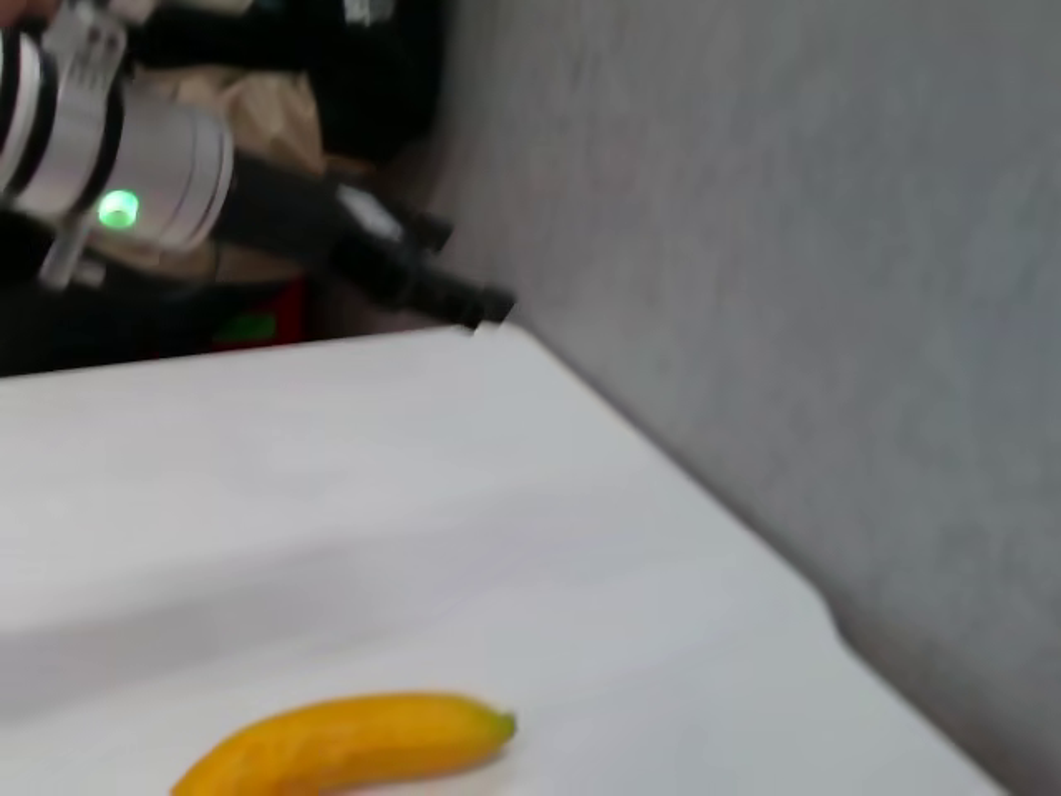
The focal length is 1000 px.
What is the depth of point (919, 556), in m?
0.645
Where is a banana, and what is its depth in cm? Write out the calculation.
Location: (350, 743)
Edges: (186, 771), (514, 716)
Apparent size = sqrt((514 - 186)^2 + (771 - 716)^2) = 333 px
True size ≈ 15.8 cm
Distance = focal length * true size / apparent size = 1000 * 15.8 / 333 = 47.4 cm
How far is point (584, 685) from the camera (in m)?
0.568
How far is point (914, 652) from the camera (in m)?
0.659
